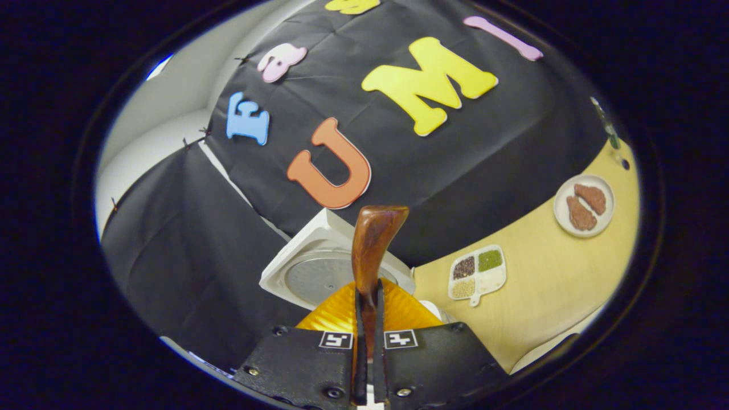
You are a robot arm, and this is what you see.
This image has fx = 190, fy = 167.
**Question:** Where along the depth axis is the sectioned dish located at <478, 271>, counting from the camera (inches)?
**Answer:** 15.8in.

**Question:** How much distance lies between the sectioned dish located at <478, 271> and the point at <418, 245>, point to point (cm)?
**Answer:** 26.4cm.

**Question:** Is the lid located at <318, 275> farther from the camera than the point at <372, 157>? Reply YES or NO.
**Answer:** NO.

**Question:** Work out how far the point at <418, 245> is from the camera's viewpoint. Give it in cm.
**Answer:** 63.7cm.

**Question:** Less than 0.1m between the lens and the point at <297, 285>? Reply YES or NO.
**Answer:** NO.

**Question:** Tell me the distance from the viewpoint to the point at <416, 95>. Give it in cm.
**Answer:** 42.6cm.

